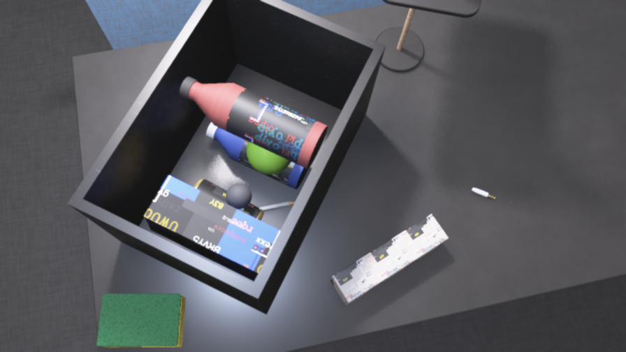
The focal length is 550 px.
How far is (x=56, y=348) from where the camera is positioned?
141.7 centimetres

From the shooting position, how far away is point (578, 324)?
1.484 metres

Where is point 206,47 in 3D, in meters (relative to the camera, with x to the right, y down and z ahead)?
(-0.159, -0.193, 0.818)

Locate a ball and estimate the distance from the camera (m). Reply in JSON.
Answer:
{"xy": [238, 195], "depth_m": 0.785}

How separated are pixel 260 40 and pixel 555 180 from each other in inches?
21.56

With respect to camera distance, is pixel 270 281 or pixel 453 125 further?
pixel 453 125

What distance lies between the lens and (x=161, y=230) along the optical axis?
74.0cm

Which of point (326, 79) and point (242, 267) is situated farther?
point (326, 79)

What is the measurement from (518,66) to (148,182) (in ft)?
2.237

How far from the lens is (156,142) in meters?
0.798

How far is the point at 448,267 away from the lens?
877mm

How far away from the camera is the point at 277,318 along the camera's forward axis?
2.761ft

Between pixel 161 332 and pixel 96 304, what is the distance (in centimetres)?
12.6

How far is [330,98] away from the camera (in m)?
0.938

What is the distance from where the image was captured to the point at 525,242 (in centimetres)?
89.5

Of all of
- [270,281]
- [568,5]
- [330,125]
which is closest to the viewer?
[270,281]

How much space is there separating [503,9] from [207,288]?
746mm

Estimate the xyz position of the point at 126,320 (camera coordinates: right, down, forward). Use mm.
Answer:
(-271, 210, 795)

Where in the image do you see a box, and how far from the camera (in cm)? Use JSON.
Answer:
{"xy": [210, 228], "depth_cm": 71.3}

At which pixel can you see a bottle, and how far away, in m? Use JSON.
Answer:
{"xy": [258, 120], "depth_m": 0.729}
